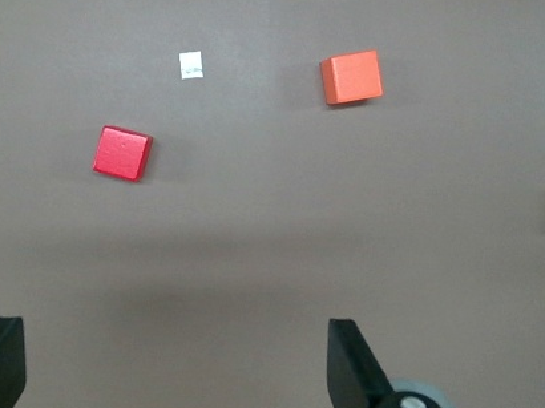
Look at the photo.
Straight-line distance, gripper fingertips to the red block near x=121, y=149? around 38.8 cm
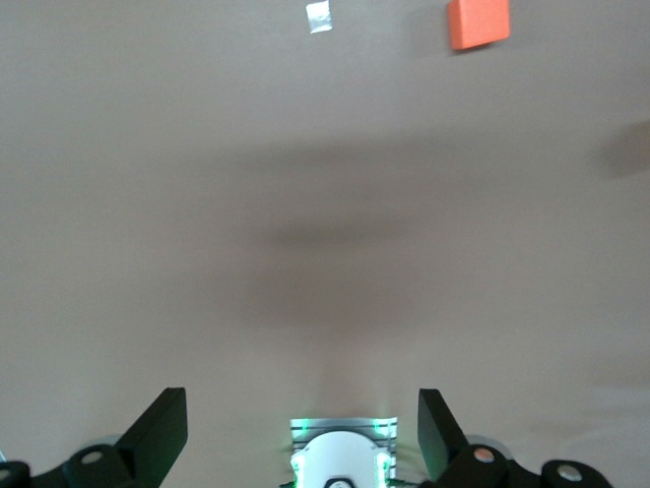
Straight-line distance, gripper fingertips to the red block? around 42.5 cm
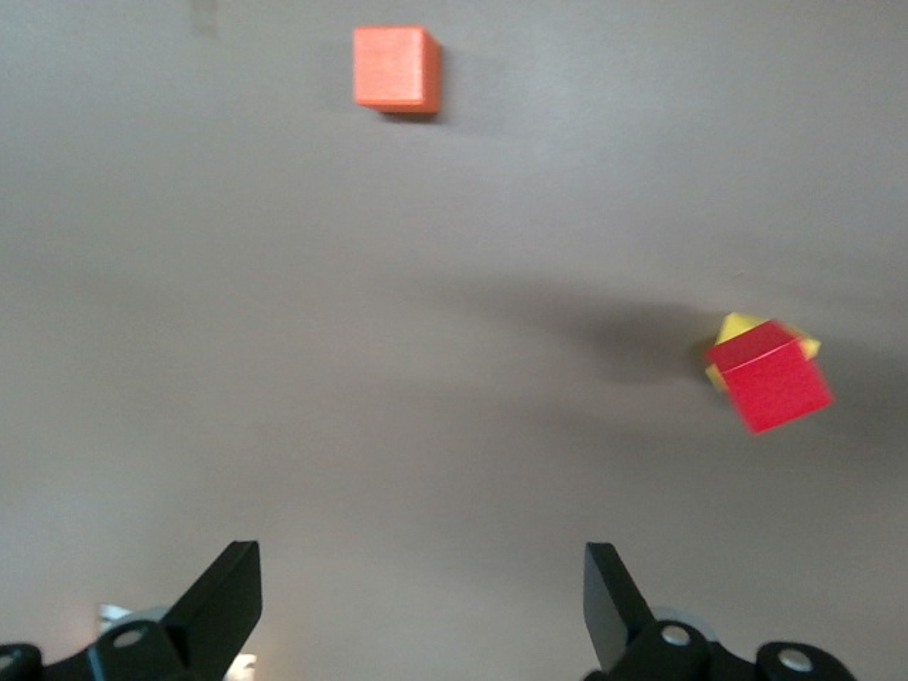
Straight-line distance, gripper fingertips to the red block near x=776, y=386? around 26.8 cm
